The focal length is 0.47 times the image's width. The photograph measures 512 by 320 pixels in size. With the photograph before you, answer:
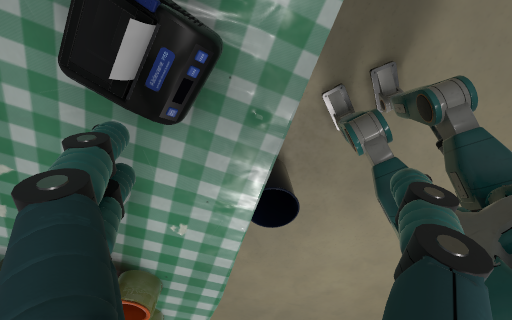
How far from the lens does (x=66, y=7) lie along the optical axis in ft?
0.846

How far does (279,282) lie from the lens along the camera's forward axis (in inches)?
72.39

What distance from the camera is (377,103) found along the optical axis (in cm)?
106.6

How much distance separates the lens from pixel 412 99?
0.723 meters

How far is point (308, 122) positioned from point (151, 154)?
0.897 m

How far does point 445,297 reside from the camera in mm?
57

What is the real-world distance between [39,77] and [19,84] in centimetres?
3.0

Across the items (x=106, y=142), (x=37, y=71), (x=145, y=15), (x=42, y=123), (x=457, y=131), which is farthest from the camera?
(x=457, y=131)

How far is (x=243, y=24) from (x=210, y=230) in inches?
12.83

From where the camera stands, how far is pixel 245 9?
0.257 m

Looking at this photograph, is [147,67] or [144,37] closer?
[144,37]

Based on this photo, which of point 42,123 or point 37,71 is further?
point 42,123

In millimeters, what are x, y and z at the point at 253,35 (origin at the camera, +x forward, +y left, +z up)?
(269, 3, 135)

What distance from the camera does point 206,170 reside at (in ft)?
1.205

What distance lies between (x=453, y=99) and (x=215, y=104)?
620mm

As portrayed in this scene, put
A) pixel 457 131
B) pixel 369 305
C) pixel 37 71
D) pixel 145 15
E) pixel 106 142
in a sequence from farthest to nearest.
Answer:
pixel 369 305 → pixel 457 131 → pixel 37 71 → pixel 145 15 → pixel 106 142

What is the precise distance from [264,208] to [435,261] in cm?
114.6

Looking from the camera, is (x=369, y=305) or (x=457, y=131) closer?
(x=457, y=131)

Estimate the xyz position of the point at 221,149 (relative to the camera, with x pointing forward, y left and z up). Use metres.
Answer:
(0.348, 0.048, 0.015)

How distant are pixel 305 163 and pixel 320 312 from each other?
4.944 ft

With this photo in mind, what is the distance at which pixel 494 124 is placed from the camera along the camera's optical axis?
3.727 feet

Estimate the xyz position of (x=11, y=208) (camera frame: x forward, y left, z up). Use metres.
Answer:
(0.415, 0.409, -0.081)

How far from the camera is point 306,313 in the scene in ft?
6.809
